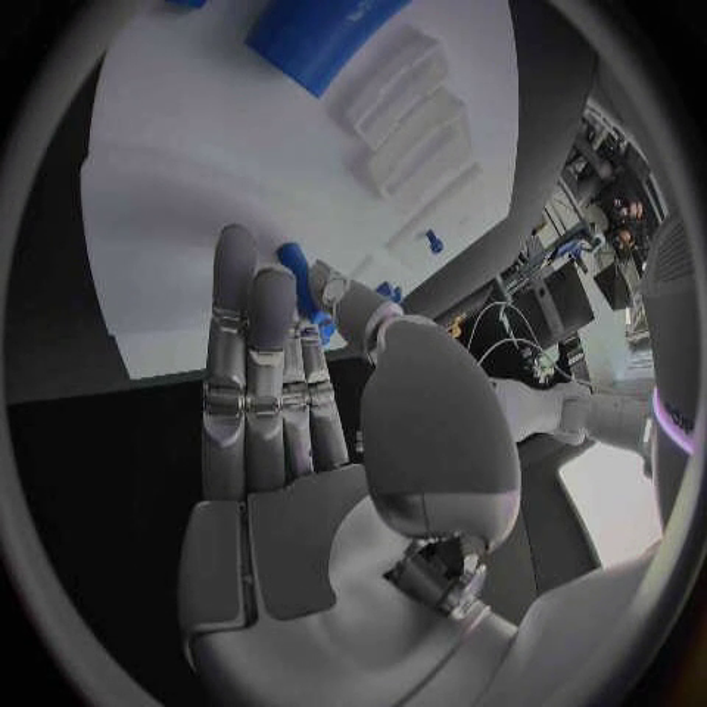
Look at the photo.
How far does the camera sit from the spot at (505, 240) (mm)? A rough figure will do. Just the number.
=> 312
Looking at this photo, what's the depth of the spot at (458, 252) (mm)? A rough figure will do. Just the number.
=> 271
Looking at this photo, is the spot at (396, 189) or the spot at (394, 280) farther from where the picture was taken?
=> spot at (394, 280)
Report the depth value at the spot at (262, 195). (Unit: mm) A rough figure will do. Just the number.
=> 93
Please determine how far apart the spot at (394, 280) and the spot at (505, 240) are. (Unit: mm) A rough figure will do. Just the number.
=> 292
How far is the spot at (262, 195) from the spot at (355, 128) (mm)? A rough figure will do. Just the number.
=> 59
How far is the spot at (342, 252) from me, looking through this camera (mm)? A rough figure will do. Just the number.
=> 168
